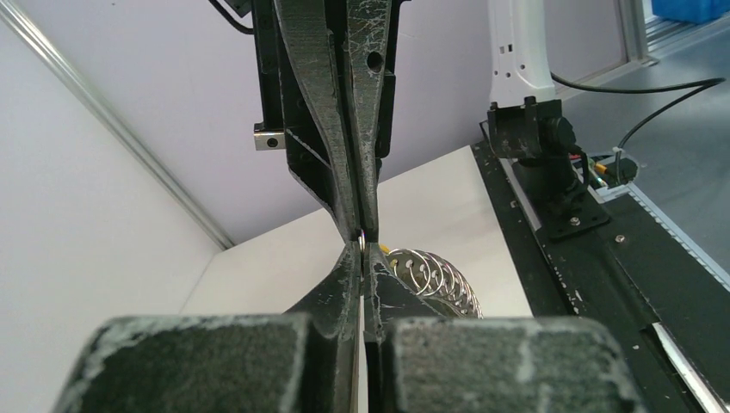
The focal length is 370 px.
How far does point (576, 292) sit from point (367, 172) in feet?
1.094

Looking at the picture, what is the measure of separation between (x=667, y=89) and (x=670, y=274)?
37.6cm

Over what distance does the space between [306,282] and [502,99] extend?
434 mm

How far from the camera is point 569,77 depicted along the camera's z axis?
735 millimetres

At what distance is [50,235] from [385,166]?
0.646 meters

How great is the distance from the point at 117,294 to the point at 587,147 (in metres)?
0.869

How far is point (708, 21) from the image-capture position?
658 millimetres

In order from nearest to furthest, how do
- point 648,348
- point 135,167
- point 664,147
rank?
point 648,348 → point 664,147 → point 135,167

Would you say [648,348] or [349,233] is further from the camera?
[648,348]

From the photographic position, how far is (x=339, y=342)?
43mm

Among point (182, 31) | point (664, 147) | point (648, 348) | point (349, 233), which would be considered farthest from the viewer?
point (182, 31)

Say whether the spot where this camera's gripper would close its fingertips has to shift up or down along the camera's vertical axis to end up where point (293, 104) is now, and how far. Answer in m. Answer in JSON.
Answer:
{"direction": "up", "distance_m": 0.069}

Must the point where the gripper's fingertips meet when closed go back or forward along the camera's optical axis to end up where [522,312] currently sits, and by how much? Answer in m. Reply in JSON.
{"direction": "forward", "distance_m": 0.255}

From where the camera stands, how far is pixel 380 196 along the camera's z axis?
774 millimetres

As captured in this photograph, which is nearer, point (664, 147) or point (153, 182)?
point (664, 147)

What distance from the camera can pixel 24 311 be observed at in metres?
0.571

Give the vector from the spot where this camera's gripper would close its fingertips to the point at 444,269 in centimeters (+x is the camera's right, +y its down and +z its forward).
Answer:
(3.7, 1.0, 2.1)

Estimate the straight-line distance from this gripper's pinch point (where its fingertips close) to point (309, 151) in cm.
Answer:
6.5

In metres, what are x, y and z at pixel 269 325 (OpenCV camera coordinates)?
(-0.009, 0.011, 0.034)

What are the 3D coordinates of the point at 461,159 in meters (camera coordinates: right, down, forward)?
(0.183, -0.097, 0.725)

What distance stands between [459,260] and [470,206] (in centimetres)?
11.5

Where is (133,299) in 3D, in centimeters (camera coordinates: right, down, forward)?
(-46.5, 18.0, 73.1)

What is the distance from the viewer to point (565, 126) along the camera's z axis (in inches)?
16.98

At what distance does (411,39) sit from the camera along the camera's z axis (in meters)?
0.708

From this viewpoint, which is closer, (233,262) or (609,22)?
(609,22)

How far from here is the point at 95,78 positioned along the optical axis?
2.589ft

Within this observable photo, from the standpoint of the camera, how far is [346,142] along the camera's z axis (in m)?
0.156
